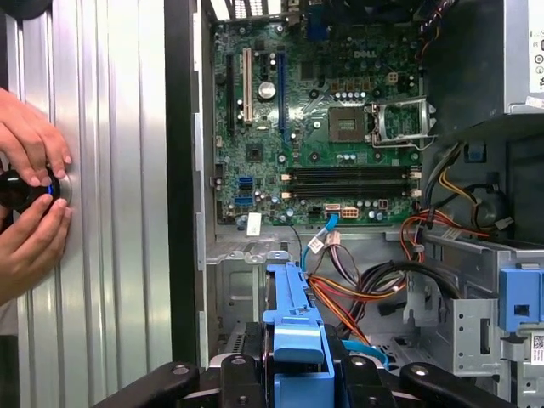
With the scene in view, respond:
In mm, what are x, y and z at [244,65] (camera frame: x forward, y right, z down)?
(390, -32, -166)

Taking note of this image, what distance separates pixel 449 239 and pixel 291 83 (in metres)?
0.25

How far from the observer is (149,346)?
43.5 centimetres

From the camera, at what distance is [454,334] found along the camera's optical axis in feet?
0.85

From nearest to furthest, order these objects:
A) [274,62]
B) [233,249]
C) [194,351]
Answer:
[194,351] < [233,249] < [274,62]

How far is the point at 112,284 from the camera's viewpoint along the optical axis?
17.08 inches

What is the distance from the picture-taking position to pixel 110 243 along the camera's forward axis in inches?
17.04

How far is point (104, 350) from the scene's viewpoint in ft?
1.44

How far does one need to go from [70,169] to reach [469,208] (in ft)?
1.66

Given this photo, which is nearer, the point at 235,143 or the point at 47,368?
the point at 235,143

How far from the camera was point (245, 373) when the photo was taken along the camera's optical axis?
10.1cm

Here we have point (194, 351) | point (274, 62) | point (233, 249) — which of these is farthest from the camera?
point (274, 62)

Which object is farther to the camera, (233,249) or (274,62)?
(274,62)

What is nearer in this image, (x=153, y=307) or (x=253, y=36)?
(x=253, y=36)

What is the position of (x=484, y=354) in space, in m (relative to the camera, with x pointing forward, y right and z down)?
(0.258, 0.165, 0.113)

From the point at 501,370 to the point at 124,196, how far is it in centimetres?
43.0

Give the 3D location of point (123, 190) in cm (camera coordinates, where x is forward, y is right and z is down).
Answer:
(43.1, -19.1, -2.3)

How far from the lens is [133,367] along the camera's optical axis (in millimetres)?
436

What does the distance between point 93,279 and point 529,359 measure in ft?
1.53

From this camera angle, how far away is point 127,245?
0.43m

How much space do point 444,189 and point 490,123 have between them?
129mm

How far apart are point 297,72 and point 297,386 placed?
0.36 m

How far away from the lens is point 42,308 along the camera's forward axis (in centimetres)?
43.7
